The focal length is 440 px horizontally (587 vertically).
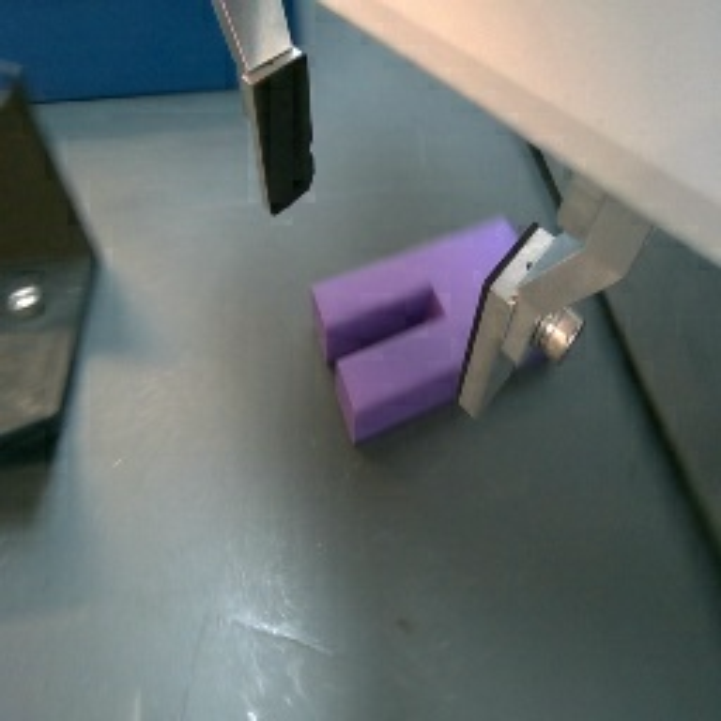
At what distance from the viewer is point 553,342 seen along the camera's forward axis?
108 mm

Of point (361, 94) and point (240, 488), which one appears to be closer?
point (240, 488)

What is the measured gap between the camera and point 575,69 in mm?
62

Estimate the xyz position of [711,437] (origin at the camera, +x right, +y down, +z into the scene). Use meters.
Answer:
(0.137, 0.022, 0.166)

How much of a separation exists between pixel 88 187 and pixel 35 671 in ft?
0.628

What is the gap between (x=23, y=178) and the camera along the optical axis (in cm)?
18.7

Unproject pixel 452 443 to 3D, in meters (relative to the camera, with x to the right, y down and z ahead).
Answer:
(0.041, 0.026, 0.183)

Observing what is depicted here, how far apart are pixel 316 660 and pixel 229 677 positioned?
0.094 ft

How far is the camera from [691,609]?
0.156 m

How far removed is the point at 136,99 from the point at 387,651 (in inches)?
11.57

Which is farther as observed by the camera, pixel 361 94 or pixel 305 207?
pixel 361 94

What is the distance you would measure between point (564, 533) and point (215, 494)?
5.32 inches

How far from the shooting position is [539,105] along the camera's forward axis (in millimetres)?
67

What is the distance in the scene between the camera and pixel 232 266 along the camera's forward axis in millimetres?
225

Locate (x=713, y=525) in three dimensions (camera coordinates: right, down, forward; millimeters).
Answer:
(133, 46, 161)

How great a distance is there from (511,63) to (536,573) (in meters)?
0.138

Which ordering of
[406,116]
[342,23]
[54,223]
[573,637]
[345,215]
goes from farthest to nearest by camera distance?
[342,23] → [406,116] → [345,215] → [54,223] → [573,637]

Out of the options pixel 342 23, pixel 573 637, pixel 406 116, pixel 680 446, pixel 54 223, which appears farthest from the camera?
pixel 342 23

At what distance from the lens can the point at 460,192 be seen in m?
0.255

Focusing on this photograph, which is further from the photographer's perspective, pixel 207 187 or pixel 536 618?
pixel 207 187

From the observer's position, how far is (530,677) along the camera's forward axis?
0.145 m

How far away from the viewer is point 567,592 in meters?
0.157
